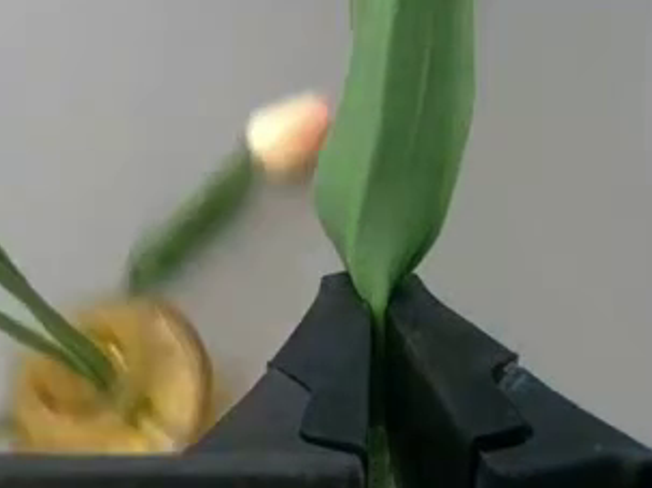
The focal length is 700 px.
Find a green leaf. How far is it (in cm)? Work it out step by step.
Location: (399, 132)
Opposite edges: (352, 50), (472, 74)
Span in pixels = sqrt((472 - 352)^2 + (74 - 50)^2) = 122 px
True span ≈ 1.8 cm
Depth = focal length * true span / span in pixels = 700 * 1.8 / 122 = 10.3 cm
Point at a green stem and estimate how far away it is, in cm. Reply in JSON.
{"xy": [89, 357], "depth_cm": 21.0}
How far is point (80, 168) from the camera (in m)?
0.376
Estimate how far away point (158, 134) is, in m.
0.382
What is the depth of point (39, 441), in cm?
22.1
